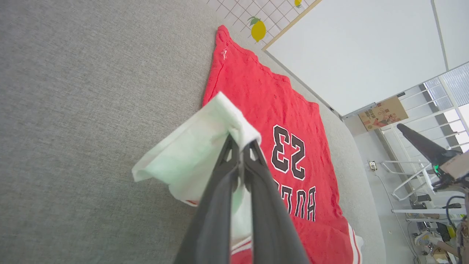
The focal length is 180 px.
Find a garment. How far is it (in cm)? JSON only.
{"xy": [282, 116], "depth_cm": 32.6}
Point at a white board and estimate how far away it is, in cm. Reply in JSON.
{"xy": [360, 48], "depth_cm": 109.1}
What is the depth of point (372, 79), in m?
1.28
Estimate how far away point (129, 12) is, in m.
0.20
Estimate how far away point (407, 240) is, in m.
1.94
